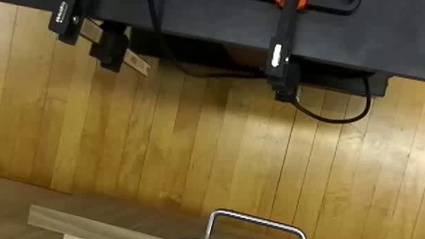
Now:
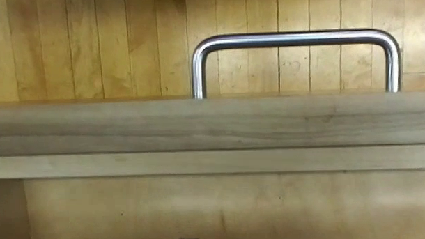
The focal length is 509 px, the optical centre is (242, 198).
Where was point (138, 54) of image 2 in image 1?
[179, 135]
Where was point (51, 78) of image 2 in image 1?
[109, 134]
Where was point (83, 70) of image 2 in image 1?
[135, 135]
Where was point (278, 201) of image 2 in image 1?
out of view
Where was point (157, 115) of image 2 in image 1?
out of view
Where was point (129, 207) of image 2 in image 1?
out of view
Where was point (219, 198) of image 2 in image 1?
out of view
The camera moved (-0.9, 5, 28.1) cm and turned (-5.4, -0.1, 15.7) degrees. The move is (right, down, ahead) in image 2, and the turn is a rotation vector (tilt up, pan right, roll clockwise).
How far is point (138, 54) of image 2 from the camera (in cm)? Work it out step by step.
In image 1: (179, 135)
Lens distortion: small
Without the rotation = (179, 135) rotated by (5.4, 0.1, -15.7) degrees = (157, 106)
Shift in y = 106 - 54 = 52 px
Pixels from centre = 106 - 198 = -92 px
Depth = (focal length * move down - pixels from centre * move ahead) / shift = (509 * 5 - (-92) * 28.1) / 52 = (2545 - (-2585.2)) / 52 = 5130.2 / 52 = 98.7 cm
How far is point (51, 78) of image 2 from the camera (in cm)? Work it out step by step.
In image 1: (109, 134)
Lens distortion: small
Without the rotation = (109, 134) rotated by (5.4, 0.1, -15.7) degrees = (89, 124)
Shift in y = 124 - 78 = 46 px
Pixels from centre = 124 - 198 = -74 px
Depth = (focal length * move down - pixels from centre * move ahead) / shift = (509 * 5 - (-74) * 28.1) / 46 = (2545 - (-2079.4)) / 46 = 4624.4 / 46 = 100.5 cm
